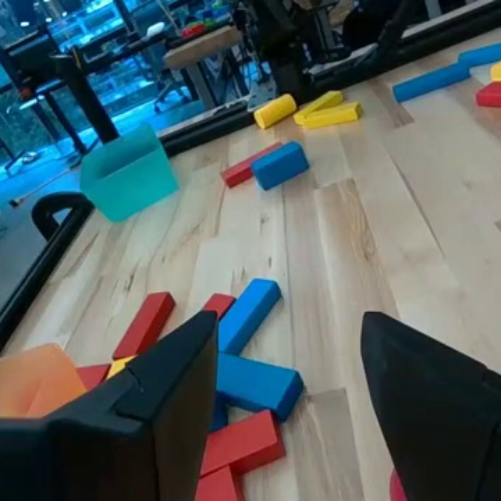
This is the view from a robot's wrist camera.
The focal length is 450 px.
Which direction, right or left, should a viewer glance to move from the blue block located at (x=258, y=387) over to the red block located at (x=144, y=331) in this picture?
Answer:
left
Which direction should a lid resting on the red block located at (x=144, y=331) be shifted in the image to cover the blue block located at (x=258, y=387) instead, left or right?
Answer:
right
